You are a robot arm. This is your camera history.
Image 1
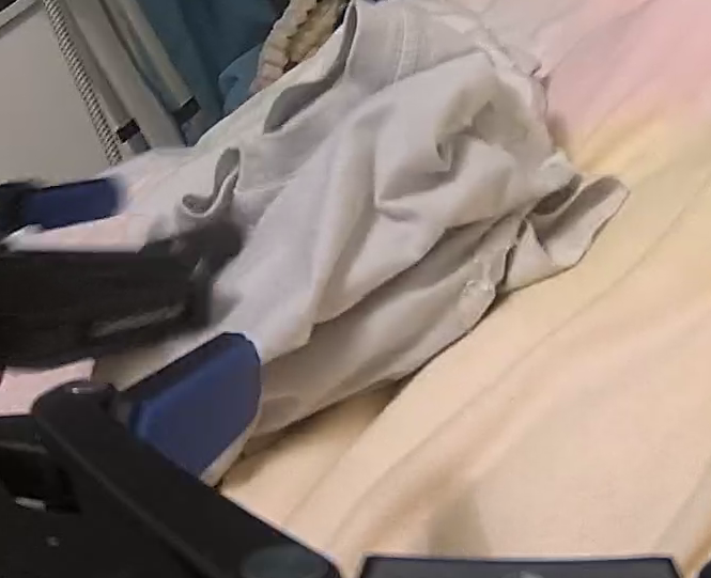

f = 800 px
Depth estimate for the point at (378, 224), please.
The camera is 25.0 cm from the point at (378, 224).
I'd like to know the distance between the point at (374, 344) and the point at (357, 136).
Around 6.6 cm, point to point.
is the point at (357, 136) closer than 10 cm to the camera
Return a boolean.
false
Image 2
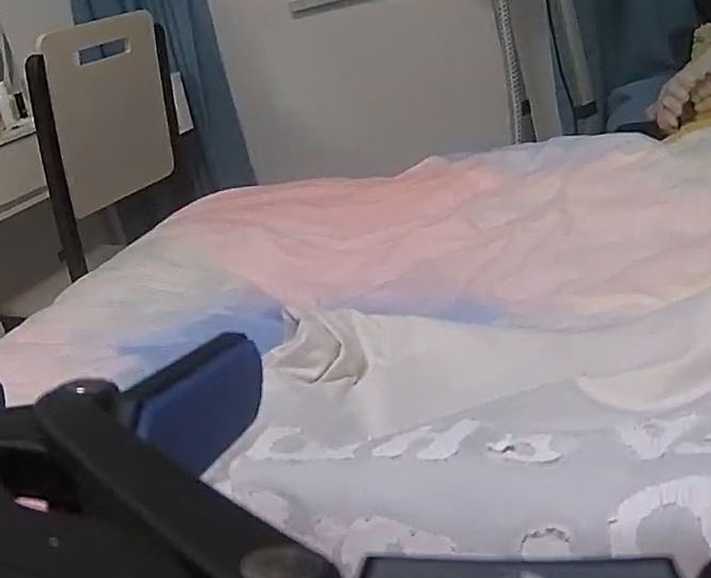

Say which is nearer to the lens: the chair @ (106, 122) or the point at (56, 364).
Closer: the point at (56, 364)
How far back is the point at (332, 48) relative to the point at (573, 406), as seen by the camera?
By about 165.9 cm.
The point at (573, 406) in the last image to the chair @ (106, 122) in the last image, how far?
Approximately 128.6 cm.
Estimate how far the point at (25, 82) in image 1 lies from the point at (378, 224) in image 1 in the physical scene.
That's roughly 163.4 cm.
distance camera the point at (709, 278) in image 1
Roughly 21.2 cm.
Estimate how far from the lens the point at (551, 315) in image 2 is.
Roughly 50.7 cm from the viewpoint.
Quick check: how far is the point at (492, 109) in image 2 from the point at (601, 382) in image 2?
Roughly 160.8 cm.
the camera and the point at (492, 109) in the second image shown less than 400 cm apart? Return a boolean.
true
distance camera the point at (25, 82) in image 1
It's 164.0 cm away.
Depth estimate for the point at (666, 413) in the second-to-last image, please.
Estimated at 18.8 cm.
